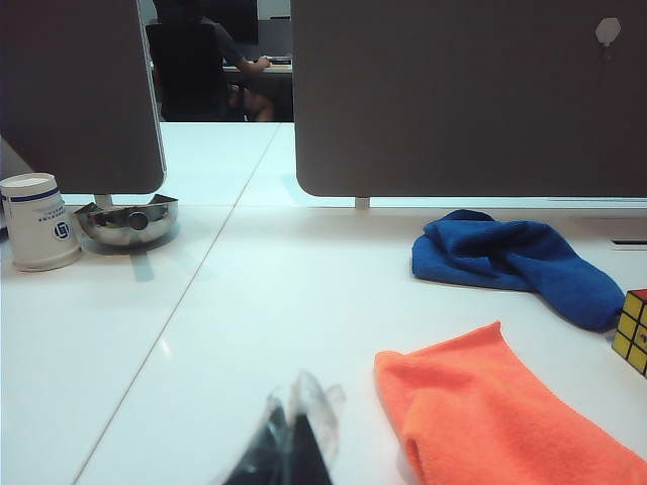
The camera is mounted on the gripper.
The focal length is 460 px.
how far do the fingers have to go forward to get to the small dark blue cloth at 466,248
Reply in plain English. The fingertips would draw level with the small dark blue cloth at 466,248 after a forward move of 0.379 m.
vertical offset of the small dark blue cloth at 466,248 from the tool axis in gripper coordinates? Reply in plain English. The TCP, moving up or down in the gripper frame to center on the small dark blue cloth at 466,248, needs to go 0.171 m down.
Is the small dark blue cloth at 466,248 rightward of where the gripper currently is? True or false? True
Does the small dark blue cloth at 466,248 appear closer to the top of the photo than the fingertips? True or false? True.
